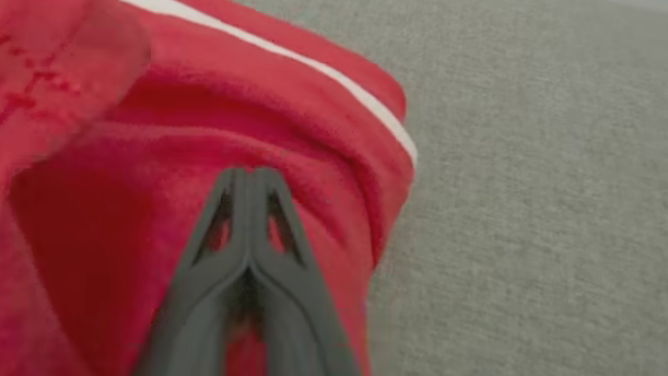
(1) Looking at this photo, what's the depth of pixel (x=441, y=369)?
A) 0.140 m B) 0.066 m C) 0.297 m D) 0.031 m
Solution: A
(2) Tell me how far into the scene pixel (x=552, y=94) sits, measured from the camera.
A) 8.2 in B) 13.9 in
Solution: A
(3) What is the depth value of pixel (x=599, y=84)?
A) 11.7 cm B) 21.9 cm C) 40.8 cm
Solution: B
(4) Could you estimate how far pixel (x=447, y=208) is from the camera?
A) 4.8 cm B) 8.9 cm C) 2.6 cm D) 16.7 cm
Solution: D
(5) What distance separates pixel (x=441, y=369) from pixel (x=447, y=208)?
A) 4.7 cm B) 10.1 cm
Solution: A
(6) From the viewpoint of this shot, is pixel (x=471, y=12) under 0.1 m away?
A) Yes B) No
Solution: B
